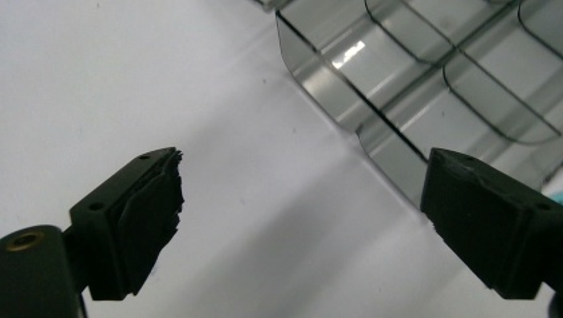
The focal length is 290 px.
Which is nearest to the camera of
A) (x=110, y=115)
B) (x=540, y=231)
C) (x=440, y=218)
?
(x=540, y=231)

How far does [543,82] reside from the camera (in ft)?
0.51

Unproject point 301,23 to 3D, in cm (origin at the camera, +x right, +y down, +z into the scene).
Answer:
(1.2, -8.3, 17.6)

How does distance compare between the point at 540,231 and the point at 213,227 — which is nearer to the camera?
the point at 540,231

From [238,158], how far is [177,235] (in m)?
0.05

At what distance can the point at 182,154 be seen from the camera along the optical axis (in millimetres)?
163

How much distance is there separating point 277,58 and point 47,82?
144 millimetres

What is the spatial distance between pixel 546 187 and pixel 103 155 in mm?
235

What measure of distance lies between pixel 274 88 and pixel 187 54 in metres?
0.06

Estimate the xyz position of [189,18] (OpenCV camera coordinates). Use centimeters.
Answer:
(-5.9, -9.0, 18.4)

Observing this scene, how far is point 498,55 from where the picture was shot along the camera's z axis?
16.2 cm

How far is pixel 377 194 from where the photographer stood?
0.15 m

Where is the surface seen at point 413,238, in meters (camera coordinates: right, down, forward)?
(0.065, 0.039, 0.142)

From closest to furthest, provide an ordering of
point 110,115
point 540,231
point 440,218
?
point 540,231, point 440,218, point 110,115

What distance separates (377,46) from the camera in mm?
168

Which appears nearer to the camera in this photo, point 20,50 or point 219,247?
point 219,247

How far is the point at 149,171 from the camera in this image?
8.1 centimetres

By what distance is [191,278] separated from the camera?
14.5 cm

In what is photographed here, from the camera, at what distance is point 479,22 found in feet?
0.55

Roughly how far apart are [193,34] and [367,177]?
0.14 m

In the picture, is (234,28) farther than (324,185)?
Yes

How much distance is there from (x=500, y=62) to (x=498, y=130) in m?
0.04

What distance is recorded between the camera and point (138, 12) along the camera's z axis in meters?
0.19
